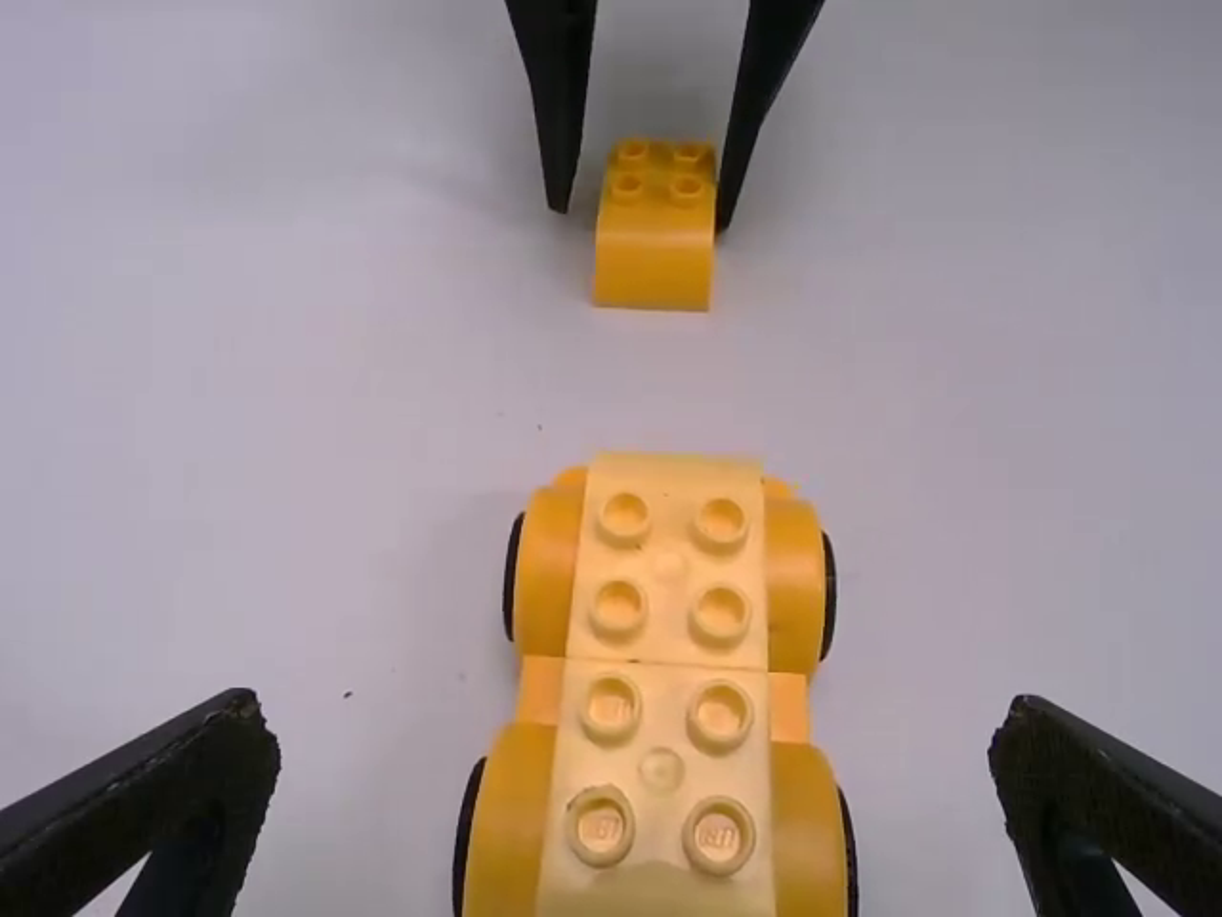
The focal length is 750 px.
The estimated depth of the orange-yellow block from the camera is 0.204 m.
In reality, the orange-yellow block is 0.030 m wide.
